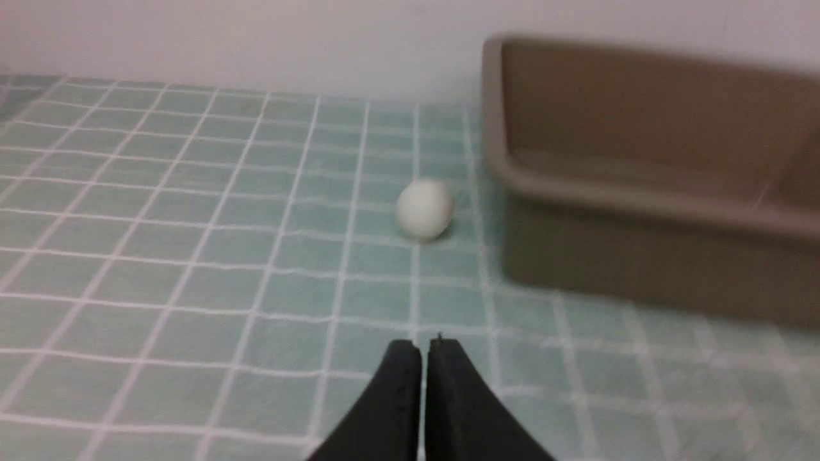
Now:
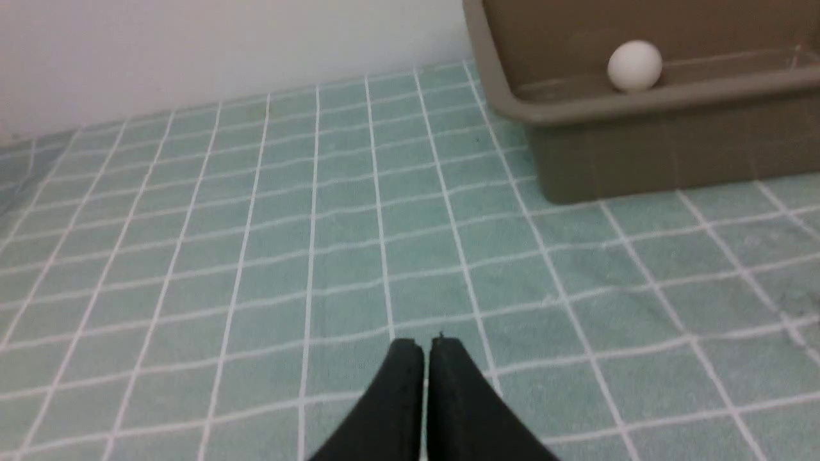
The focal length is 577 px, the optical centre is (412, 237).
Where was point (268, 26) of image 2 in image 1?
[285, 28]
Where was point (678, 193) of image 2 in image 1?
[629, 305]
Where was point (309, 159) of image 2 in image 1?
[292, 170]
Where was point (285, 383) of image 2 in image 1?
[197, 406]
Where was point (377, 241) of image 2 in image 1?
[336, 275]
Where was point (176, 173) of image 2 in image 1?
[152, 149]
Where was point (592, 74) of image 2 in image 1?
[581, 157]
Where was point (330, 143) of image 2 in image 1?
[318, 159]
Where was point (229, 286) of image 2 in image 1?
[172, 283]
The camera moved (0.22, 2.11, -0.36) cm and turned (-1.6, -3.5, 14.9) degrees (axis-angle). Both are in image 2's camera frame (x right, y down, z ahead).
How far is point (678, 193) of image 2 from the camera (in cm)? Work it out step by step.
Same point in image 1: (629, 305)
Lens distortion: small
Without the rotation = (629, 305) rotated by (1.6, 3.5, -14.9) degrees = (678, 226)
Shift in y = 226 − 193 = 33 px
Pixels from centre = 226 − 237 = -11 px
Depth = (focal length × move down − pixels from centre × move ahead) / shift = (577 × 2.11 − (-11) × (-0.36)) / 33 = (1217.47 − 3.96) / 33 = 1213.51 / 33 = 36.8 cm
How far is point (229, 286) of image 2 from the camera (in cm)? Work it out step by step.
Same point in image 1: (172, 283)
Lens distortion: small
Without the rotation = (172, 283) rotated by (1.6, 3.5, -14.9) degrees = (230, 320)
Shift in y = 320 − 286 = 34 px
Pixels from centre = 320 − 237 = 83 px
Depth = (focal length × move down − pixels from centre × move ahead) / shift = (577 × 2.11 − 83 × (-0.36)) / 34 = (1217.47 − (-29.88)) / 34 = 1247.35 / 34 = 36.7 cm
